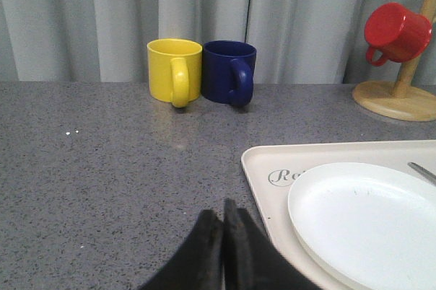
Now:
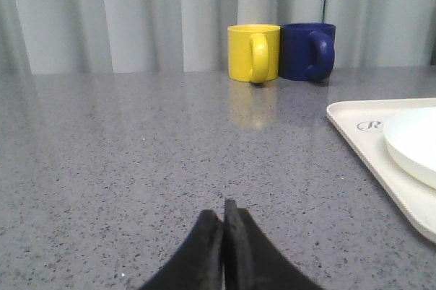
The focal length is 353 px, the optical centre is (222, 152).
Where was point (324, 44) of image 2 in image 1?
[243, 74]
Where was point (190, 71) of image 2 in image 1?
[107, 82]
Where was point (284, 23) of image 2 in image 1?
[207, 39]
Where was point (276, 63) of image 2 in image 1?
[198, 83]
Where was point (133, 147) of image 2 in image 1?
[38, 214]
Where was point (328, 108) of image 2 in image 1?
[242, 156]
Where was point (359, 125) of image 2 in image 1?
[270, 176]
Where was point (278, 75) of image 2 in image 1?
[201, 94]
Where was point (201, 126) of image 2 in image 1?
[116, 177]
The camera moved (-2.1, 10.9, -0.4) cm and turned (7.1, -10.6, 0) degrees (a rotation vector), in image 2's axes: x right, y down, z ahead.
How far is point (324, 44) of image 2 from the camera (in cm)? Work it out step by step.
Match in image 1: (243, 74)
Lens distortion: small
Without the rotation = (243, 74) rotated by (-7.1, 10.6, 0) degrees = (309, 117)
Shift in y = 117 - 44 = 73 px
Pixels from centre = 117 - 152 = -35 px
Depth = (focal length · move down - pixels from centre · move ahead) / shift = (353 · 10.9 - (-35) · (-0.4)) / 73 = (3847.7 - 14) / 73 = 3833.7 / 73 = 52.5 cm
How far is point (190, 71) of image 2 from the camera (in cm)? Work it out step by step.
Match in image 1: (107, 82)
Lens distortion: small
Without the rotation = (107, 82) rotated by (-7.1, 10.6, 0) degrees = (177, 129)
Shift in y = 129 - 71 = 58 px
Pixels from centre = 129 - 152 = -23 px
Depth = (focal length · move down - pixels from centre · move ahead) / shift = (353 · 10.9 - (-23) · (-0.4)) / 58 = (3847.7 - 9.2) / 58 = 3838.5 / 58 = 66.2 cm
